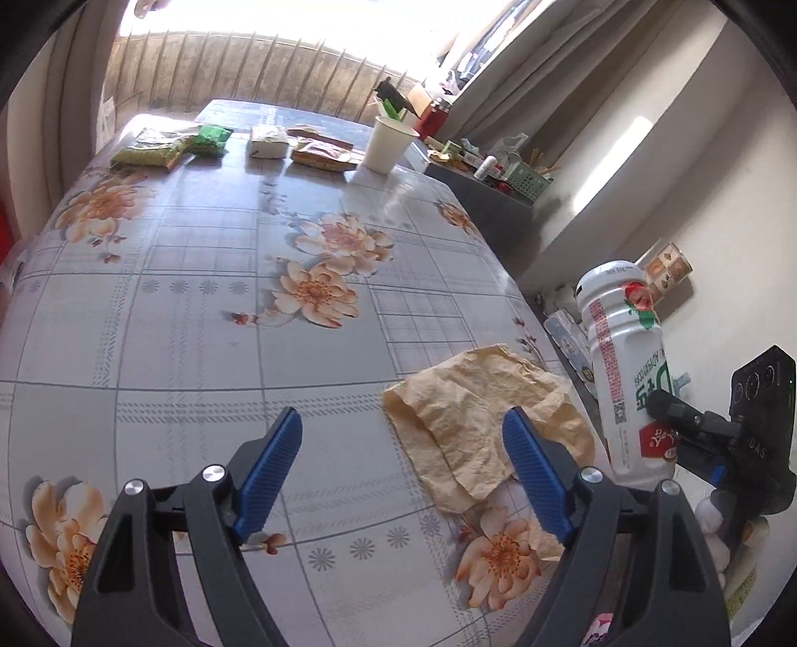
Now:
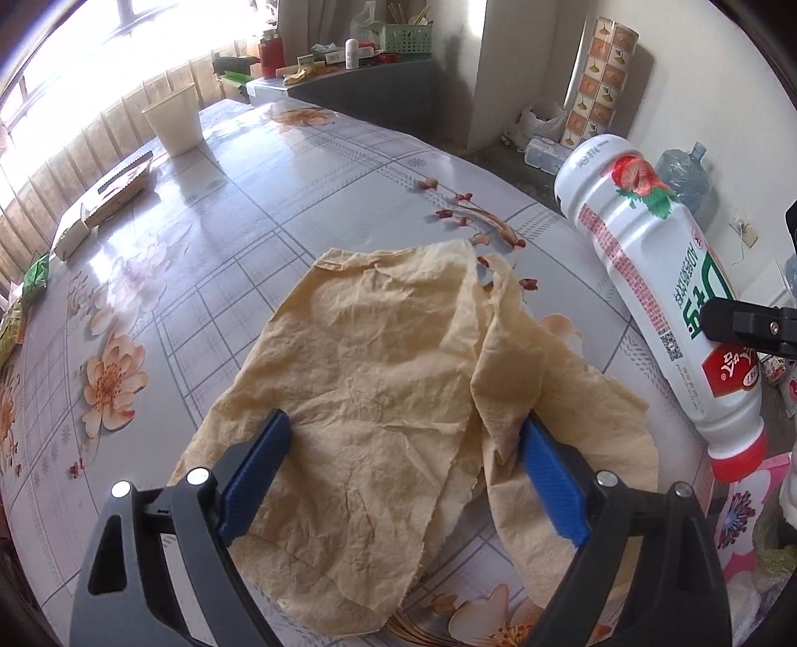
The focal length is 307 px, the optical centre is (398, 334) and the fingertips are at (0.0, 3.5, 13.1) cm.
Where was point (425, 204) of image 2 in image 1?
[517, 331]
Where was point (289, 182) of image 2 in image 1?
[456, 268]
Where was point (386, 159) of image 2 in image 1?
[504, 292]
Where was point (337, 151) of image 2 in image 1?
[483, 268]
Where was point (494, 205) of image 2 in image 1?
[543, 350]
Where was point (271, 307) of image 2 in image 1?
[444, 333]
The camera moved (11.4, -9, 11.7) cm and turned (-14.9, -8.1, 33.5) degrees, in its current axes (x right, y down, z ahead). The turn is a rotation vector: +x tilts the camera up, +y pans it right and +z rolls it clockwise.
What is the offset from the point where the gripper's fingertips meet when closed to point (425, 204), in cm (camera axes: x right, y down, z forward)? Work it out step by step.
Match in image 1: (517, 331)
Lens distortion: too large to triangulate
Depth ≈ 17.7 cm
Right of the camera ≈ 1.7 cm
Down from the camera ≈ -8.1 cm
From the fingertips = (right, down, depth) - fingertips = (1.7, -8.1, 17.7) - (0.0, 3.5, 13.1) = (1.7, -11.6, 4.6) cm
Is that point where the fingertips would close? no
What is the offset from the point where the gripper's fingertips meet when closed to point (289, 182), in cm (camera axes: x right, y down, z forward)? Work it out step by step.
Match in image 1: (456, 268)
Lens distortion: too large to triangulate
Depth ≈ 19.6 cm
Right of the camera ≈ -8.0 cm
Down from the camera ≈ -11.2 cm
From the fingertips = (right, down, depth) - fingertips = (-8.0, -11.2, 19.6) - (0.0, 3.5, 13.1) = (-8.0, -14.7, 6.5) cm
Is that point where the fingertips would close? no
